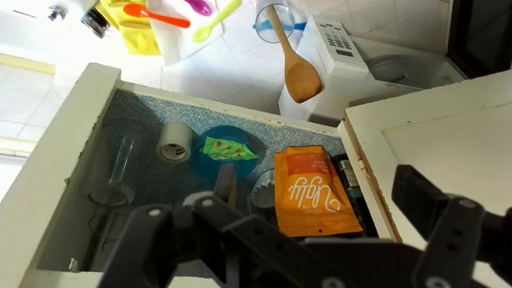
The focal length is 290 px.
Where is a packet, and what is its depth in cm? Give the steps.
Position in the image: (313, 208)
Endpoints: (274, 194), (343, 187)
Size in pixels = √((343 − 274)² + (194 − 187)²) = 69 px
Physical size ≈ 12.7 cm
Depth = focal length × physical size ÷ size in pixels = 290 × 12.7 ÷ 69 = 53.4 cm
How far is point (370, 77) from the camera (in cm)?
61.5
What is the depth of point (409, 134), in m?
0.483
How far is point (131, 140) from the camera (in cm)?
49.3
